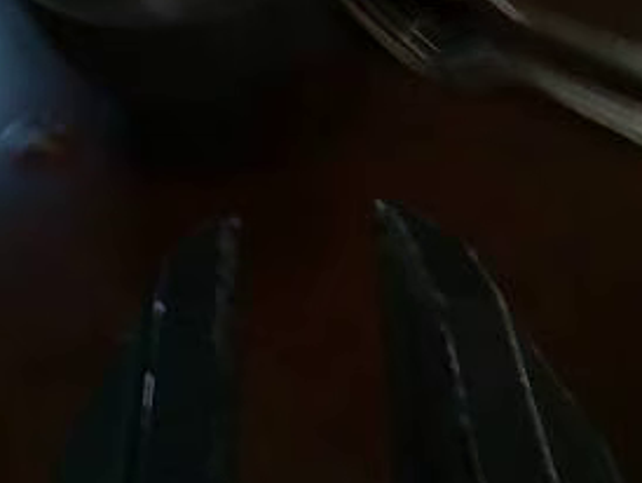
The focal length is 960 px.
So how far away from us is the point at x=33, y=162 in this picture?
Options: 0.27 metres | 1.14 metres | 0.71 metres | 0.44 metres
0.27 metres
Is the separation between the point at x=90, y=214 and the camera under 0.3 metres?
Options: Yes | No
Yes
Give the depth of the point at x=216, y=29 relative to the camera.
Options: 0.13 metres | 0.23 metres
0.23 metres
